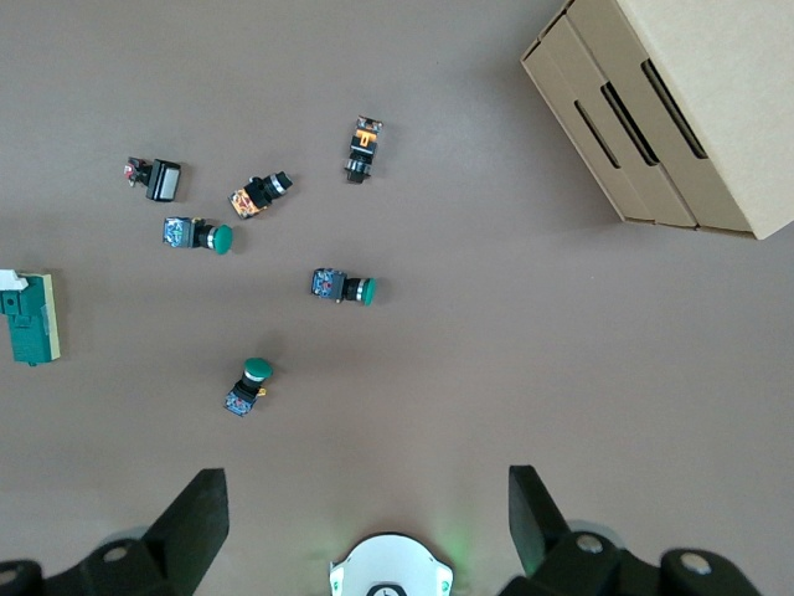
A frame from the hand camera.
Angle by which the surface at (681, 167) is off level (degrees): 90
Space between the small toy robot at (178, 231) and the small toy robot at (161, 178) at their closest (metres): 0.02
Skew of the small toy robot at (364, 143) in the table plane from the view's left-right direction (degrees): 74
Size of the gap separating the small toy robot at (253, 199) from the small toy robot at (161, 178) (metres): 0.07
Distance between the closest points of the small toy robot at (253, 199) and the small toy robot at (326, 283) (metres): 0.10
